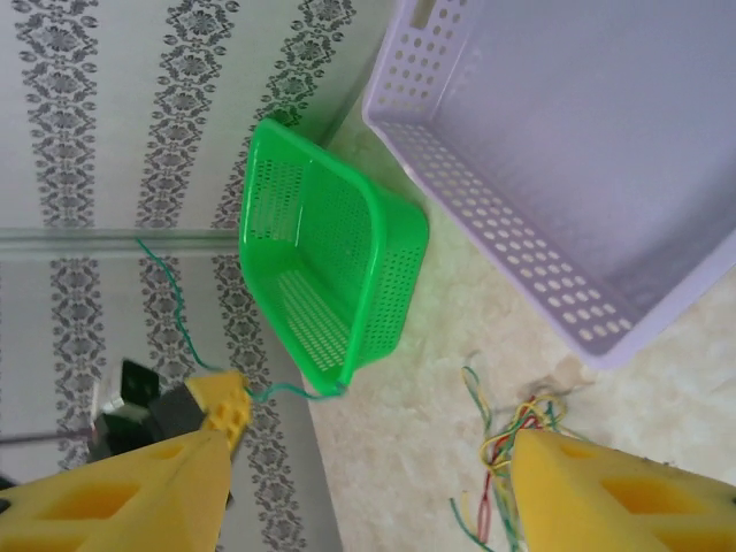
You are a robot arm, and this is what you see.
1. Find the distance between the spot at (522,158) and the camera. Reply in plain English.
Approximately 394 mm.
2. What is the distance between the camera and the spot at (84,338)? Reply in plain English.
About 732 mm.
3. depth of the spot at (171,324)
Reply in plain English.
Maybe 808 mm.
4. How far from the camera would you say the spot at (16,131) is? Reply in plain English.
Looks like 562 mm.
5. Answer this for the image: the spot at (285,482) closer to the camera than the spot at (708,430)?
No.
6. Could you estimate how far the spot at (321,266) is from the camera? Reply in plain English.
Maybe 717 mm.
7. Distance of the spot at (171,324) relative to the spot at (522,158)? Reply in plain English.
Around 666 mm.
